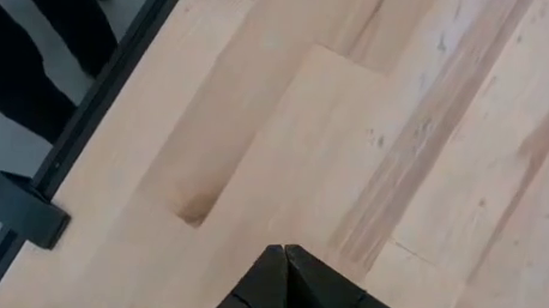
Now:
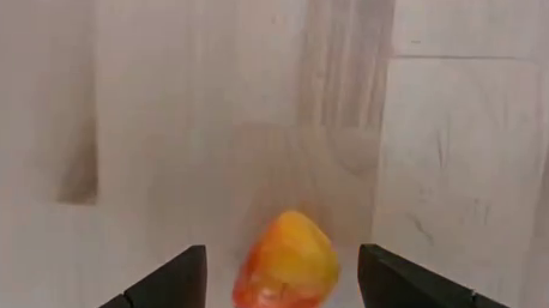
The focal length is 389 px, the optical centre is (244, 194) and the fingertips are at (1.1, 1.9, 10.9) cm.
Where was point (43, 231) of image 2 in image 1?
[157, 226]
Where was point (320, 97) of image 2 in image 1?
[347, 238]
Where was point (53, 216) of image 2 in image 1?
[168, 221]
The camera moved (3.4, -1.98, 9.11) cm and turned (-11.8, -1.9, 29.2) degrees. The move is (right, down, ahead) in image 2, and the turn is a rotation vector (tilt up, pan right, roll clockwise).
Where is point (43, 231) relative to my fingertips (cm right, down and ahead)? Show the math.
In image 1: (157, 226)
Lens distortion: small
Without the rotation = (157, 226) rotated by (11.8, 1.9, -29.2) degrees = (177, 184)
Disparity in x = 177 - 43 = 134 px
Pixels from centre = 177 - 244 = -67 px
Depth = (focal length * move right - pixels from centre * move ahead) / disparity = (389 * 3.4 - (-67) * 9.11) / 134 = (1322.6 - (-610.37)) / 134 = 1932.97 / 134 = 14.4 cm
Right of the camera = (x - centre x) * depth / focal length = (43 - 244) * 14.4 / 389 = -7.4 cm
Down from the camera = (y - centre y) * depth / focal length = (231 - 194) * 14.4 / 389 = 1.4 cm
From the fingertips = (right, down, depth) - fingertips = (-7.4, 1.4, 14.4) - (1.1, 1.9, 10.9) = (-8.5, -0.5, 3.5) cm
Between the fingers? no
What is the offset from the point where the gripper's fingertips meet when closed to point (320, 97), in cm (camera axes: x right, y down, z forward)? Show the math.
In image 1: (347, 238)
Lens distortion: small
Without the rotation = (347, 238) rotated by (11.8, 1.9, -29.2) degrees = (350, 101)
Disparity in x = 350 - 320 = 30 px
Pixels from centre = 350 - 244 = 106 px
Depth = (focal length * move right - pixels from centre * move ahead) / disparity = (389 * 3.4 - 106 * 9.11) / 30 = (1322.6 - 965.66) / 30 = 356.94 / 30 = 11.9 cm
Right of the camera = (x - centre x) * depth / focal length = (320 - 244) * 11.9 / 389 = 2.3 cm
Down from the camera = (y - centre y) * depth / focal length = (97 - 194) * 11.9 / 389 = -3.0 cm
From the fingertips = (right, down, depth) - fingertips = (2.3, -3.0, 11.9) - (1.1, 1.9, 10.9) = (1.2, -4.9, 1.0) cm
Between the fingers? no
